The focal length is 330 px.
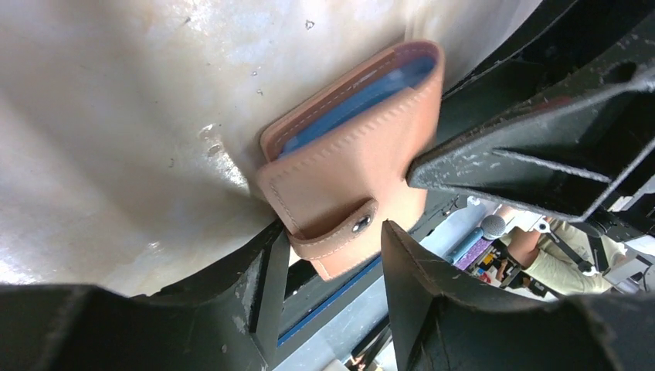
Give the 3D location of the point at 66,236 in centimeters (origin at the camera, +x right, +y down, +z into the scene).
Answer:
(-6.6, 1.3, 8.1)

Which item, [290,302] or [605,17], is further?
[290,302]

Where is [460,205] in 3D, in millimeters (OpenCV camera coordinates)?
(148, 24, 387)

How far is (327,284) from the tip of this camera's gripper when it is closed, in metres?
0.122

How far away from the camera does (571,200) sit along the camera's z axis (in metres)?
0.146

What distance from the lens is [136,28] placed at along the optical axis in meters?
0.063

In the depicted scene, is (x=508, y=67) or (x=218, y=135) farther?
(x=508, y=67)

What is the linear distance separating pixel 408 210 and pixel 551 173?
0.065 m

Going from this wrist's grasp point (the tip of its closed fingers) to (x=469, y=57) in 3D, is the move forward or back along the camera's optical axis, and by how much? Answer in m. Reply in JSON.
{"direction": "forward", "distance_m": 0.026}

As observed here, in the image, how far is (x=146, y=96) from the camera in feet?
0.240

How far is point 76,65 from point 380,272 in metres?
0.314

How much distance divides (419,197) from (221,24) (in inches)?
4.92

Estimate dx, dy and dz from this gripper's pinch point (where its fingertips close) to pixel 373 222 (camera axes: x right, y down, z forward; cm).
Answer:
(1.9, -0.2, 0.5)

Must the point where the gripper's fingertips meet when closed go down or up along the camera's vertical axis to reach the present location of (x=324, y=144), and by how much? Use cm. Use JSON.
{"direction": "up", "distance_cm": 3.2}

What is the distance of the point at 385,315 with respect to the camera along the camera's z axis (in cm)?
62.4

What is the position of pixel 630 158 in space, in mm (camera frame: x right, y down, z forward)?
(111, -10, 123)

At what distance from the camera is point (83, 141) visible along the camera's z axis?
7.0cm

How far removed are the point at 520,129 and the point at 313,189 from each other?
82 millimetres

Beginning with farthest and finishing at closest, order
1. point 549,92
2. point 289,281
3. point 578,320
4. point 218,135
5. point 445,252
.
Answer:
point 445,252
point 289,281
point 549,92
point 218,135
point 578,320

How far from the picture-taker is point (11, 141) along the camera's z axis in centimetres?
6.1

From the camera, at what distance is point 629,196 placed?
0.138 m

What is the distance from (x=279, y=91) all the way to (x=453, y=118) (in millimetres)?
96

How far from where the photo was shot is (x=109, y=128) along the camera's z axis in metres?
0.072

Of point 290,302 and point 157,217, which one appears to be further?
point 290,302

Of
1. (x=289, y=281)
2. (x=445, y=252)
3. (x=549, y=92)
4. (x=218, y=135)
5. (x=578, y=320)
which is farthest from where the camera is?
(x=445, y=252)

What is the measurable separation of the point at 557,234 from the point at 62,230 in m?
1.588

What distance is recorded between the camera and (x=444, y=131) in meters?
0.164
